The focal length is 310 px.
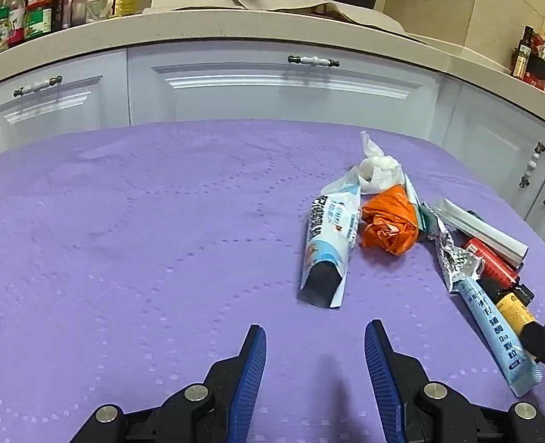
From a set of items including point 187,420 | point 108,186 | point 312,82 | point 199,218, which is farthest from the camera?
point 312,82

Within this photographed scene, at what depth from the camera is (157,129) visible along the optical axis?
39.9 cm

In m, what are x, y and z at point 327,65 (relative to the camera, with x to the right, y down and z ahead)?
(0.111, -0.351, 0.624)

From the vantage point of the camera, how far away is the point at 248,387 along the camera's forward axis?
0.090 m

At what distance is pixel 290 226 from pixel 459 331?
142 millimetres

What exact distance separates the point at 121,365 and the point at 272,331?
83 mm

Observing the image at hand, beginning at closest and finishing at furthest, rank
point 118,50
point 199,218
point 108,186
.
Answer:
point 199,218
point 108,186
point 118,50

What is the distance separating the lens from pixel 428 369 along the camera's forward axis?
0.457 feet

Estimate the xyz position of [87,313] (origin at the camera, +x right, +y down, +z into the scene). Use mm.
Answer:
(-111, 50, 154)

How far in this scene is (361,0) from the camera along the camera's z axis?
0.766 m

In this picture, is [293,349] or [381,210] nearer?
[293,349]

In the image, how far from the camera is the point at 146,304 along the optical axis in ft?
0.542

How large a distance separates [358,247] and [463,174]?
0.858ft

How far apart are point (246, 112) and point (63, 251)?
21.49 inches

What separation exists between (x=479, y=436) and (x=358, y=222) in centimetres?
18.0

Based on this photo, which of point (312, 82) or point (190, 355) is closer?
point (190, 355)

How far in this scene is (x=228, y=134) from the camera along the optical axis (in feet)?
1.263

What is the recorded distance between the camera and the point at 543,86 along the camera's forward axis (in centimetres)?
77.1

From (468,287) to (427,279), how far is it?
0.033m

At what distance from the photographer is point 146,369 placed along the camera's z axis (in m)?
0.132

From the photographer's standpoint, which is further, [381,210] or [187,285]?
[381,210]

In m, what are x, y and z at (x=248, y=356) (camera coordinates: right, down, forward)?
(-0.009, 0.045, 0.098)

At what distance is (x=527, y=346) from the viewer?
0.128 meters
